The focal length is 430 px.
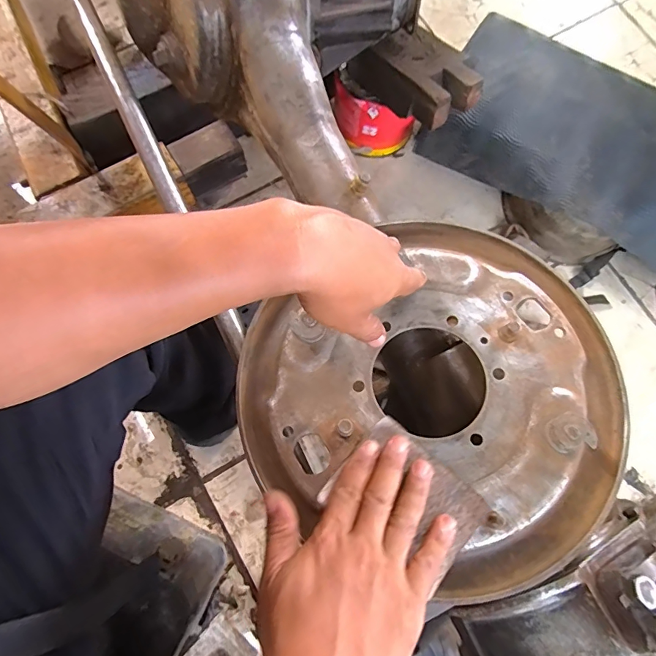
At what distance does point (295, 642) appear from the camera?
23.2 centimetres

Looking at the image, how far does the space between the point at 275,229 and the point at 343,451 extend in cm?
18.6

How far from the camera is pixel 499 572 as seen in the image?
30.8 cm

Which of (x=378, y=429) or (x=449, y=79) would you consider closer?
(x=378, y=429)

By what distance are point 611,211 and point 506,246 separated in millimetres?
396

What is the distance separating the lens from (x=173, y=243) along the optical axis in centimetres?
21.5

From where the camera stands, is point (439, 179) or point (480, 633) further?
point (439, 179)

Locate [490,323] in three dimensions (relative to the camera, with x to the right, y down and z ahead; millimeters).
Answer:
(138, -4, 365)

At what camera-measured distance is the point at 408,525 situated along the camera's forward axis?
29.0 cm

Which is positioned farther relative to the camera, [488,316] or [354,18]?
[354,18]

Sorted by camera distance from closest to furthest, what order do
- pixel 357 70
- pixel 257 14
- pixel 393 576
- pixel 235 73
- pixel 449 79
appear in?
1. pixel 393 576
2. pixel 257 14
3. pixel 235 73
4. pixel 449 79
5. pixel 357 70

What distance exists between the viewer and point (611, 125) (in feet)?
2.181

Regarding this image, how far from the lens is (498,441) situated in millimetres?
330

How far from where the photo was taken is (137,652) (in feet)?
1.386

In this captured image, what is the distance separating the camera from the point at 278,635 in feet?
0.780

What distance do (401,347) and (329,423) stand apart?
111 millimetres

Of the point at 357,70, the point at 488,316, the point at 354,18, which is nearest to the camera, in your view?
the point at 488,316

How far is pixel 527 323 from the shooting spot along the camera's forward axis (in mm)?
364

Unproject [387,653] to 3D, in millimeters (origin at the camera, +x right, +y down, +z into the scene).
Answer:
(33, 179, 236)

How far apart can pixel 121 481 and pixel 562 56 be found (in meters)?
0.972

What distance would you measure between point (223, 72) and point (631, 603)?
0.581 metres

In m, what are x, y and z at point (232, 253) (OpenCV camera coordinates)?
(-0.049, -0.039, 0.222)

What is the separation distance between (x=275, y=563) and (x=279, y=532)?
0.018 metres
